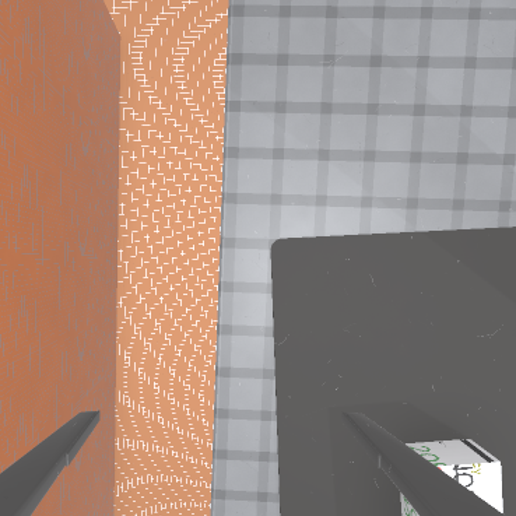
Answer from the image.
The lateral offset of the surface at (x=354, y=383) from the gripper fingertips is 104 millimeters to the right.
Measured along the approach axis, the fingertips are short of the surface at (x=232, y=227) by 127 millimeters.
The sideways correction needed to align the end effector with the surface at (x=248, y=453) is 25 millimeters to the right.
